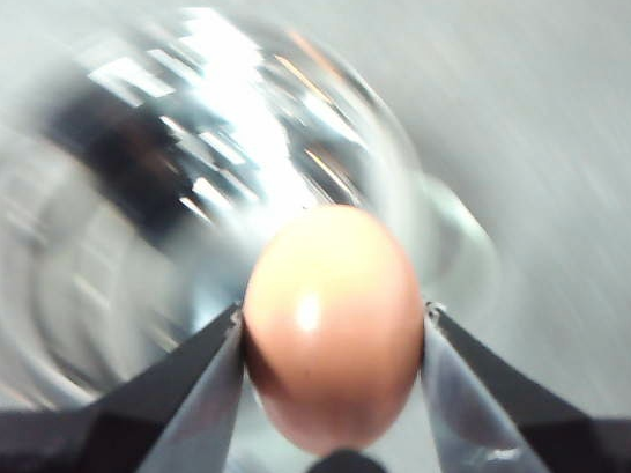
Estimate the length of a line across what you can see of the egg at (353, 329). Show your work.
Real size ≈ 3.9 cm
Edges: (245, 333), (421, 327)
Apparent size = √((421 − 245)² + (333 − 327)²) = 176 px
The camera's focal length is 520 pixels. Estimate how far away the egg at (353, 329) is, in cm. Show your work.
Distance from the camera = focal length × real size / apparent size = 520 × 3.9 / 176 = 11.5 cm
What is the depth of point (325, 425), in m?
0.107
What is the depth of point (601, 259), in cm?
36.5
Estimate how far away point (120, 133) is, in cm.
31.1
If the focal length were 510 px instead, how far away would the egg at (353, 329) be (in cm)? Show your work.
Distance from the camera = focal length × real size / apparent size = 510 × 3.9 / 176 = 11.3 cm
